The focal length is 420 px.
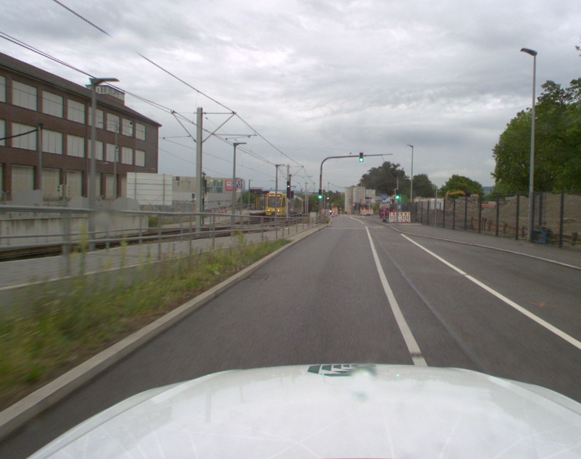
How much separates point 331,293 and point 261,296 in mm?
1207

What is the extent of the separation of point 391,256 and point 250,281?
5255 millimetres

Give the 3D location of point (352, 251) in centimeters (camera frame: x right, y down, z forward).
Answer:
(224, 74, 1447)

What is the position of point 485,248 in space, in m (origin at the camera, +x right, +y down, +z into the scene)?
(6.92, 0.68, 14.05)

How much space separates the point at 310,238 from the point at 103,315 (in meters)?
15.7

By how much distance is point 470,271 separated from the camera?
30.5 feet

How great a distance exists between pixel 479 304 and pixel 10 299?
6.06 metres

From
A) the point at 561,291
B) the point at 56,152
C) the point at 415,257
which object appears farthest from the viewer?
the point at 56,152

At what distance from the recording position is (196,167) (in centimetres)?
2502

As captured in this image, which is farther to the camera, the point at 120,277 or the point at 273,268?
the point at 273,268

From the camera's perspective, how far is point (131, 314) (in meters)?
5.75

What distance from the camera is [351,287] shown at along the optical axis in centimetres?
797

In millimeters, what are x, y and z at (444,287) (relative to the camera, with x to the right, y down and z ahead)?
(2877, 1065, 7473)

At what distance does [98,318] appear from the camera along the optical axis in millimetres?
5328

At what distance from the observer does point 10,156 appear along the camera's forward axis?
46.6 m

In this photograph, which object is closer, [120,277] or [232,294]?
[120,277]

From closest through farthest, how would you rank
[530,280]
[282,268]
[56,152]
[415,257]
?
[530,280] → [282,268] → [415,257] → [56,152]

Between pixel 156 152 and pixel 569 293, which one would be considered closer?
pixel 569 293

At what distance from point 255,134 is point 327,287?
1768 cm

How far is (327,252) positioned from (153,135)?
228 ft

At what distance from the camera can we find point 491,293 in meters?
6.86

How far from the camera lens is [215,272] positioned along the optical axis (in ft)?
30.1

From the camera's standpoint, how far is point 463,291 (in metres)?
7.16
